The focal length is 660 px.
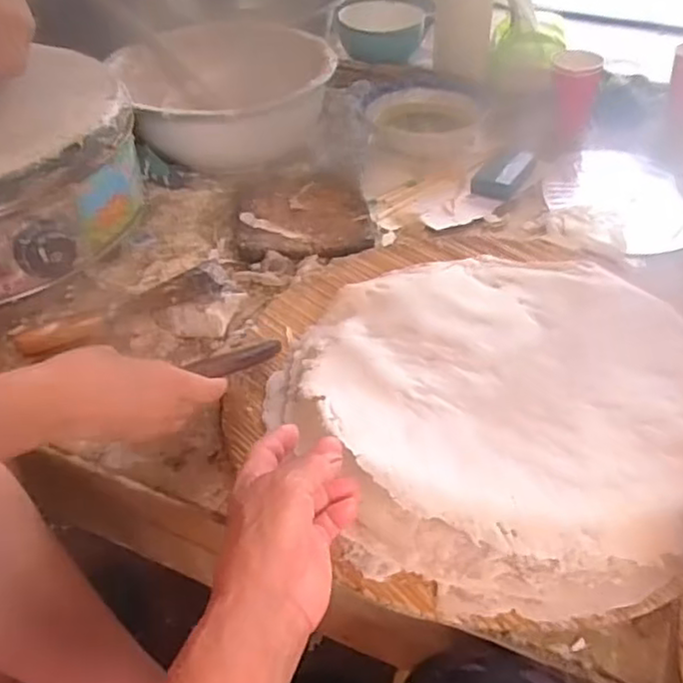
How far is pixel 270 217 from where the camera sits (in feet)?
2.470

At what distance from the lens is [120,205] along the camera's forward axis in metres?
0.680

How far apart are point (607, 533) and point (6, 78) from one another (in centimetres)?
61.7

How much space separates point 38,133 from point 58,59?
14.2 centimetres

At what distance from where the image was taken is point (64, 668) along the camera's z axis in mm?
536

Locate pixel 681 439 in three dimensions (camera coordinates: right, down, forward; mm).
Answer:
(255, 74, 488)

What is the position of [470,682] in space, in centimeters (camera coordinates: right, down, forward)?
(7.7, 20.4, 38.7)

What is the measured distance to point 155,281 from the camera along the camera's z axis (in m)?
0.669

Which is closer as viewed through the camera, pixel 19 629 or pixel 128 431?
pixel 128 431

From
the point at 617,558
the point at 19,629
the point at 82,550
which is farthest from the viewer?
the point at 82,550

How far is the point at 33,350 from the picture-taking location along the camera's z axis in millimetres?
622

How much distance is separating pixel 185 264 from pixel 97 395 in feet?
0.970

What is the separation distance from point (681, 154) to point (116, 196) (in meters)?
0.701

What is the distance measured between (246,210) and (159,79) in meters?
0.314

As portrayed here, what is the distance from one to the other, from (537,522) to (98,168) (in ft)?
1.638

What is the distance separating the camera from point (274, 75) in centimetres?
86.7

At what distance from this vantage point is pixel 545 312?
60.5 centimetres

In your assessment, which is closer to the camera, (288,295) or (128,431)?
(128,431)

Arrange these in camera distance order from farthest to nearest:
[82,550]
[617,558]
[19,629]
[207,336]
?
[82,550]
[207,336]
[19,629]
[617,558]

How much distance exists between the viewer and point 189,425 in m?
0.545

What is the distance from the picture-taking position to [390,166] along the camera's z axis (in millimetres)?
844

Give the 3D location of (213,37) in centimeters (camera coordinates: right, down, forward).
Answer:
(-16.2, -38.4, 86.0)
